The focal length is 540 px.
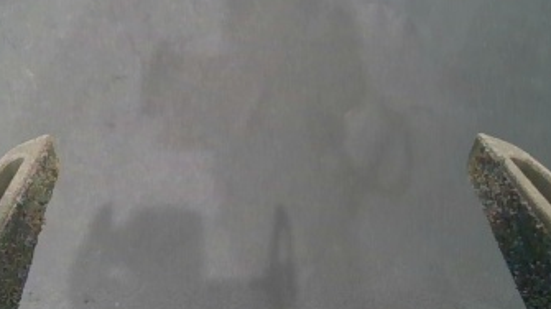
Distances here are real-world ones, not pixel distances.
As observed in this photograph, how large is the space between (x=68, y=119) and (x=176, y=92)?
0.065 meters

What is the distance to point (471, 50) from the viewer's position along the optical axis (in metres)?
0.358

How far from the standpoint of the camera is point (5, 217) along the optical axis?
0.295 ft

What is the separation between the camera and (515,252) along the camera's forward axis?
0.111 metres

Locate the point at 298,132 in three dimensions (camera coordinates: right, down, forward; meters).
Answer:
(0.013, -0.013, 0.328)

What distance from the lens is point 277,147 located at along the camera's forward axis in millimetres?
324

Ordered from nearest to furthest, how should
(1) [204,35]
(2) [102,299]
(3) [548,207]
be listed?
1. (3) [548,207]
2. (2) [102,299]
3. (1) [204,35]

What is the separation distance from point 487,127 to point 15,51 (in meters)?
0.292

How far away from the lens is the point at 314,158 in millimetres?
328

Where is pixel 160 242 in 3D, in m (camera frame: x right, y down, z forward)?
(-0.067, 0.051, 0.303)

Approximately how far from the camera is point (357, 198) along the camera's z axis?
13.04 inches

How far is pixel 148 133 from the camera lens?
309 millimetres

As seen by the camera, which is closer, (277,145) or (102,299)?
(102,299)

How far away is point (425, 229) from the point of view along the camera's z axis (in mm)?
338

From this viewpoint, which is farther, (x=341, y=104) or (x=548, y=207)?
(x=341, y=104)

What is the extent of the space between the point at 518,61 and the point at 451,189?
0.314 feet

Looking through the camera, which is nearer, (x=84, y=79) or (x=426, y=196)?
(x=84, y=79)

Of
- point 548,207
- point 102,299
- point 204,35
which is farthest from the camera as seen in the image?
point 204,35

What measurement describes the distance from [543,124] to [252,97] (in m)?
0.189

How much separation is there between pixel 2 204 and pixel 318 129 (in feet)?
0.824

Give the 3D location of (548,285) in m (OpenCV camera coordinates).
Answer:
(0.048, 0.023, 0.100)

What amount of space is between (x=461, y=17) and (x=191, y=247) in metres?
0.224

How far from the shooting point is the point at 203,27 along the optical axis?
323 millimetres
